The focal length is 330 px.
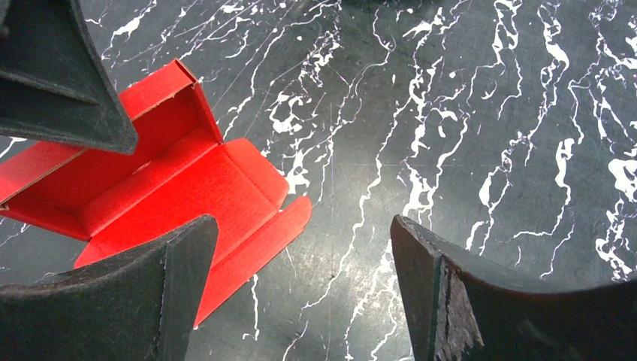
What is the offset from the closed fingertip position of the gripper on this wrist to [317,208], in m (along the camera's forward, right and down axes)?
(0.111, 0.006, 0.002)

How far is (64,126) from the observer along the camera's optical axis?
156 millimetres

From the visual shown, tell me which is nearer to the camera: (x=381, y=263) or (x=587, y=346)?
(x=587, y=346)

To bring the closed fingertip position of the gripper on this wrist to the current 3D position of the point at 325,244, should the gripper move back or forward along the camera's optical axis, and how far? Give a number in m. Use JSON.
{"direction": "forward", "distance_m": 0.101}

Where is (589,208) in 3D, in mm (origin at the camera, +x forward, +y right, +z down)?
(272, 228, 21)

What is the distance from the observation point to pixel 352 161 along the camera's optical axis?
0.278m

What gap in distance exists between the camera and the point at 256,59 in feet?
1.027

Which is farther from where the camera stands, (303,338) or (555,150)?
(555,150)

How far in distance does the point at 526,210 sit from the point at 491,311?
0.246 m

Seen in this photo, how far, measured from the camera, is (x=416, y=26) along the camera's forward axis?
340 mm

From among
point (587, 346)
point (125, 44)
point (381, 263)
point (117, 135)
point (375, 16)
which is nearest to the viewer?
point (587, 346)

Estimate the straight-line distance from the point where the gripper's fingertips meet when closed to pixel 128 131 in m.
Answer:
0.116

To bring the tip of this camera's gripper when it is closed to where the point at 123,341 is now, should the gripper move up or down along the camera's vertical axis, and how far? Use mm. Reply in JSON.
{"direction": "down", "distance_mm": 20}

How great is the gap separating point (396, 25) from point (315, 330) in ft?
0.988

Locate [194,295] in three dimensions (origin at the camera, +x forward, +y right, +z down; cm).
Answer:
(12.0, -4.6, 4.1)

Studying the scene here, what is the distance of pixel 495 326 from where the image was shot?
6.4 cm

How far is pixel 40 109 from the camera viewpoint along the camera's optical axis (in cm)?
14.7

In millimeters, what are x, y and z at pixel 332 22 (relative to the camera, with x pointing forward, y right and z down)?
(335, 14, -166)

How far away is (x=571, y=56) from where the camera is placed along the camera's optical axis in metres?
0.335

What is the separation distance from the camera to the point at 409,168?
27.8 cm

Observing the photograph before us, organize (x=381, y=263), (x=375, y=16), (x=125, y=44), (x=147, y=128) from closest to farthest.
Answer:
(x=147, y=128)
(x=381, y=263)
(x=125, y=44)
(x=375, y=16)

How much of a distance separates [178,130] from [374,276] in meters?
0.187

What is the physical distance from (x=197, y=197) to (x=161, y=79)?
0.314 ft

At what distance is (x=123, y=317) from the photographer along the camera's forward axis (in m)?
0.077

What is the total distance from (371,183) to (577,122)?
8.31 inches

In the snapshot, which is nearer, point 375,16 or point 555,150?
point 555,150

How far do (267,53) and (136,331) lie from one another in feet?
0.938
